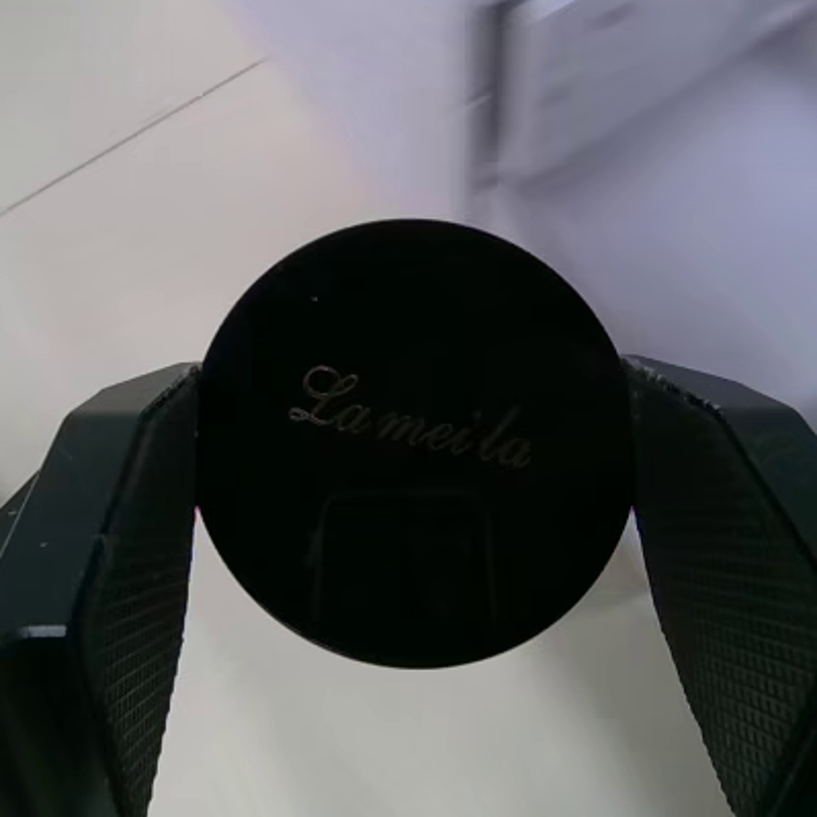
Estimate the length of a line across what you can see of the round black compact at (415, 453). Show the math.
Physical size ≈ 4.9 cm
Edge pixels: (415, 222), (415, 666)
Size in pixels = 666 − 222 = 444 px
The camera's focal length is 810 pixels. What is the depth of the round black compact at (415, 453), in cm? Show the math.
Depth = focal length × physical size ÷ size in pixels = 810 × 4.9 ÷ 444 = 8.9 cm
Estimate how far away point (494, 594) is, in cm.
8.8
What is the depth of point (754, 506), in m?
0.065
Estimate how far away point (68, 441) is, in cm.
7.0
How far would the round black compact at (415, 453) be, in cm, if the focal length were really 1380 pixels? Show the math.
Depth = focal length × physical size ÷ size in pixels = 1380 × 4.9 ÷ 444 = 15.2 cm
